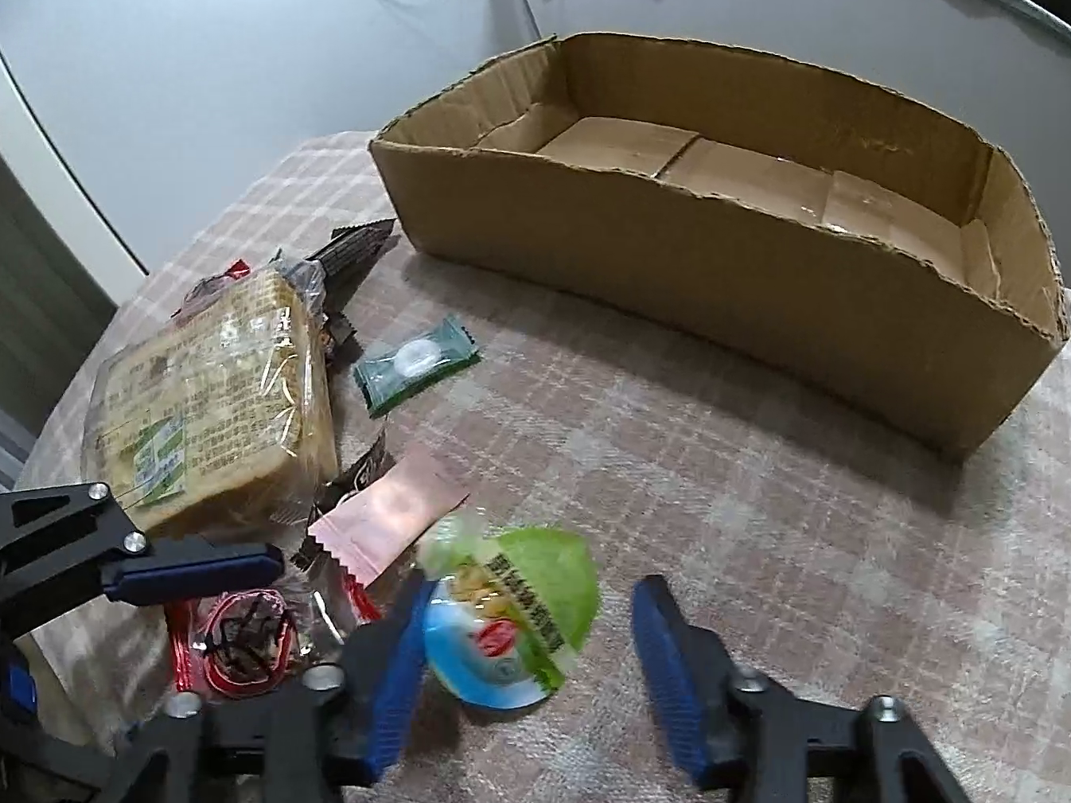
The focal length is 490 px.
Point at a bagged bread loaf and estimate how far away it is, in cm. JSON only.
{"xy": [210, 419], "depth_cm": 13.1}
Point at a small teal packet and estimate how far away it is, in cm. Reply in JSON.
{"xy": [445, 350], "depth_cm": 17.4}
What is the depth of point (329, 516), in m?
0.121
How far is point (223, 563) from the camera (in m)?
0.117
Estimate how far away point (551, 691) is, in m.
0.112
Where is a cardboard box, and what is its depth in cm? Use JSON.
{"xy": [745, 149], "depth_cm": 21.1}
